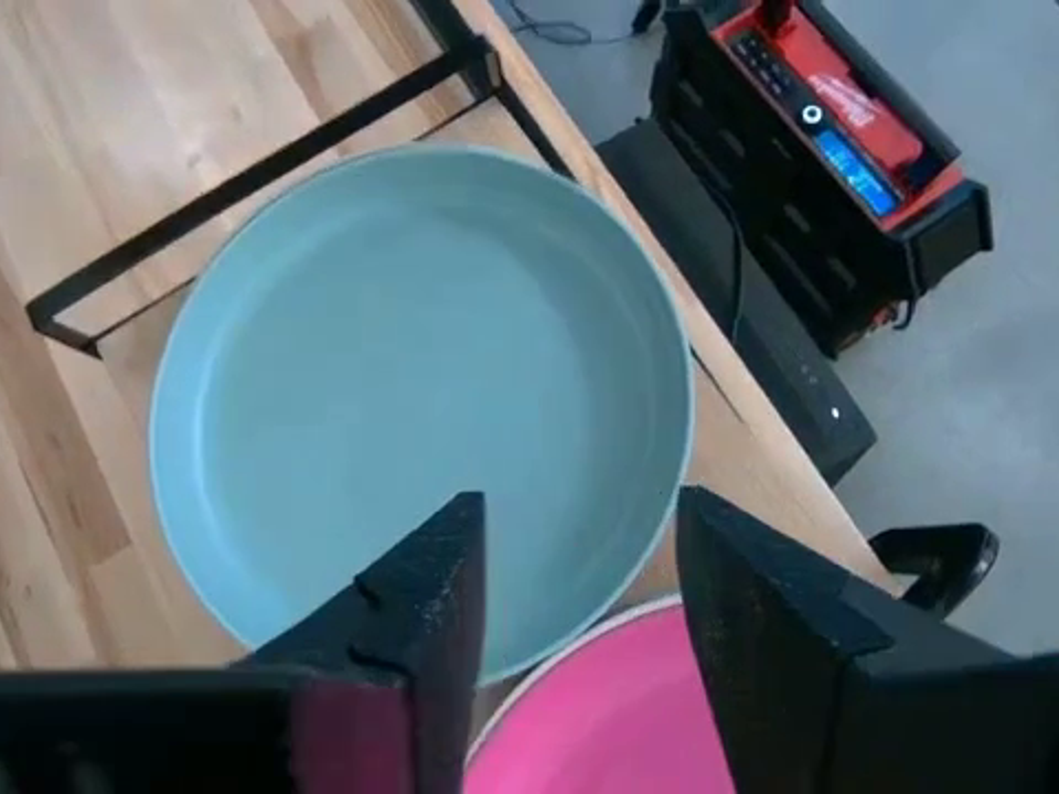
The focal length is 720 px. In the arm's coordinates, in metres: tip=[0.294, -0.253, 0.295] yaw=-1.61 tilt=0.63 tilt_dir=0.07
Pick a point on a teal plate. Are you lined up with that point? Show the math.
Teal plate: pixel (426, 351)
Where the gripper would land if it went straight down: (580, 559)
Gap right in the picture ≈ -0.055 m
Gap up in the picture ≈ 0.075 m
Picture right, in the arm's axes = (cos(yaw), sin(yaw)) = (cos(-1.61), sin(-1.61)) = (-0.039, -0.999)
Picture up, in the arm's axes = (-sin(yaw), cos(yaw)) = (0.999, -0.039)
Move = gap right · picture right + gap up · picture up = -0.055 · (-0.039, -0.999) + 0.075 · (0.999, -0.039) = (0.077, 0.052) m
Target = tip + move = (0.294, -0.253) + (0.077, 0.052) = (0.371, -0.201) m
Distance to move = √(0.077² + 0.052²) = 0.093 m
Lined up (within 0.02 m)? 0.093 ≥ 0.02, so no
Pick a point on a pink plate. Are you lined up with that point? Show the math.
Pink plate: pixel (603, 726)
Where the gripper would land if it went straight down: (580, 559)
Gap right in the picture ≈ 0.007 m
Gap up in the picture ≈ -0.051 m
Picture right, in the arm's axes = (cos(yaw), sin(yaw)) = (cos(-1.61), sin(-1.61)) = (-0.039, -0.999)
Picture up, in the arm's axes = (-sin(yaw), cos(yaw)) = (0.999, -0.039)
Move = gap right · picture right + gap up · picture up = 0.007 · (-0.039, -0.999) + (-0.051) · (0.999, -0.039) = (-0.051, -0.005) m
Target = tip + move = (0.294, -0.253) + (-0.051, -0.005) = (0.243, -0.258) m
Distance to move = √((-0.051)² + (-0.005)²) = 0.051 m
Lined up (within 0.02 m)? 0.051 ≥ 0.02, so no
